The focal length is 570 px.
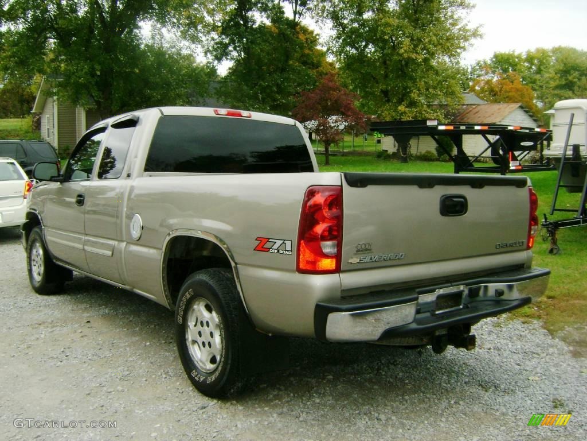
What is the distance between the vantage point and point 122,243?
4934 mm

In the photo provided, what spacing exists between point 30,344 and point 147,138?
217cm

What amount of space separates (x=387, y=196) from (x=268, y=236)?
2.46 feet

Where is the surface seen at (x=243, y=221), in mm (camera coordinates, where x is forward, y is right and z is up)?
(3605, -318, -5)

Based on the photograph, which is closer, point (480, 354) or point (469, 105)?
point (480, 354)

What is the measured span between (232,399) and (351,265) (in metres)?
1.38

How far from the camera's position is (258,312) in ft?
11.6

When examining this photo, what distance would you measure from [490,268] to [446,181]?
81 cm

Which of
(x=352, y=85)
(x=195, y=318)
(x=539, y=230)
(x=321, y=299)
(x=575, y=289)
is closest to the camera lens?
(x=321, y=299)

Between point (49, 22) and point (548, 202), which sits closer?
point (548, 202)

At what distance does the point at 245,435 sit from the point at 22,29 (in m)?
26.8

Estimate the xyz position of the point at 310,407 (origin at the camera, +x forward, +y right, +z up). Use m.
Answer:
(3.86, 0.12, -1.27)

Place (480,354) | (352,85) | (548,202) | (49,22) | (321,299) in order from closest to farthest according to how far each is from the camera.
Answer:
1. (321,299)
2. (480,354)
3. (548,202)
4. (49,22)
5. (352,85)

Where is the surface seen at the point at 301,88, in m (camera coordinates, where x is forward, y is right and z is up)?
(39.47, 0.54, 9.17)

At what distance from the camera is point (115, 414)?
3.76 meters

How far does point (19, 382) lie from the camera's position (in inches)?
169

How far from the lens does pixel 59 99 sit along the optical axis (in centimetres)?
2686

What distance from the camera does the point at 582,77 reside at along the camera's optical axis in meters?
61.4

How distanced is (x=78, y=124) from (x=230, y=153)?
127ft

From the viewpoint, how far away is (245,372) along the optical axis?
370cm

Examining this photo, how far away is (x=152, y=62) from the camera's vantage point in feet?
93.1

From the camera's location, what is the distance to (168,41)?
29875 millimetres

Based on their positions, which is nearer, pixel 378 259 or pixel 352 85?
pixel 378 259
